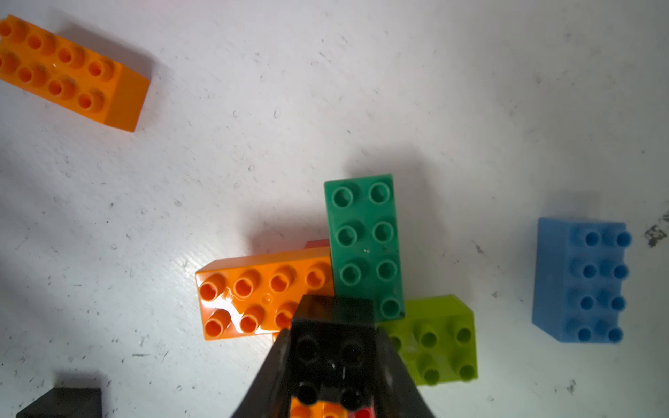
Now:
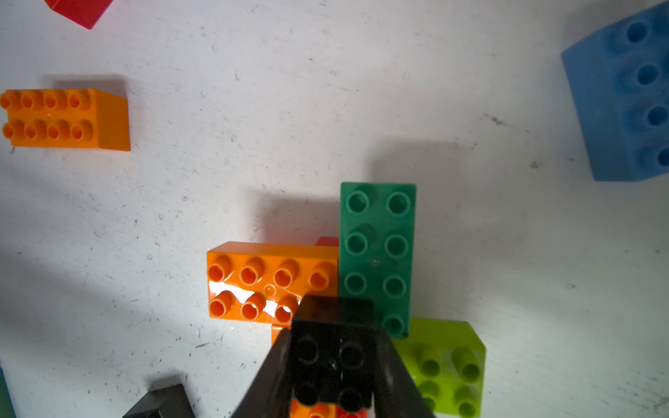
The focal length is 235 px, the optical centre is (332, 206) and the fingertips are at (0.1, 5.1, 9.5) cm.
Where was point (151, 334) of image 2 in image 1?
[82, 327]
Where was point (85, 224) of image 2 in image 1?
[47, 185]
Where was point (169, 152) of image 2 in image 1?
[177, 152]
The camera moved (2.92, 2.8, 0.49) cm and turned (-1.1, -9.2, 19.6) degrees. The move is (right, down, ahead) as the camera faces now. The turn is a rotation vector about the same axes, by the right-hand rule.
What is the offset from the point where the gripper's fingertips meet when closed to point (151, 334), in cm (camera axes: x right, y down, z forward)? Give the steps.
Same point in image 1: (82, 327)
Lens distortion: small
Corrected for the turn = (82, 327) rotated by (1.1, 9.2, -19.6) degrees = (197, 368)
Parallax in x = 197 - 151 = 46 px
Pixels from centre = 197 - 332 = -135 px
Depth = (focal length * move right - pixels from centre * move ahead) / parallax = (235 * 2.92 - (-135) * 0.49) / 46 = (686.2 - (-66.15)) / 46 = 752.35 / 46 = 16.4 cm
Right of the camera ~ -12.7 cm
Down from the camera ~ 8.4 cm
From the fingertips = (right, down, depth) - fingertips = (-12.7, 8.4, 16.4) - (0.1, 5.1, 9.5) = (-12.8, 3.3, 6.9) cm
Would the fingertips close on that exact spot? no
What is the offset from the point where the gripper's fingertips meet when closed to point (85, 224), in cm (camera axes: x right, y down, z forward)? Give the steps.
Same point in image 1: (47, 185)
Lens distortion: small
Corrected for the turn = (47, 185) rotated by (1.1, 9.2, -19.6) degrees = (132, 260)
Parallax in x = 132 - 85 = 47 px
Pixels from centre = 132 - 332 = -200 px
Depth = (focal length * move right - pixels from centre * move ahead) / parallax = (235 * 2.92 - (-200) * 0.49) / 47 = (686.2 - (-98)) / 47 = 784.2 / 47 = 16.7 cm
Right of the camera = (x - centre x) * depth / focal length = (85 - 332) * 16.7 / 235 = -17.6 cm
Down from the camera = (y - centre y) * depth / focal length = (224 - 206) * 16.7 / 235 = 1.3 cm
From the fingertips = (right, down, depth) - fingertips = (-17.6, 1.3, 16.7) - (0.1, 5.1, 9.5) = (-17.7, -3.8, 7.2) cm
Would the fingertips close on that exact spot? no
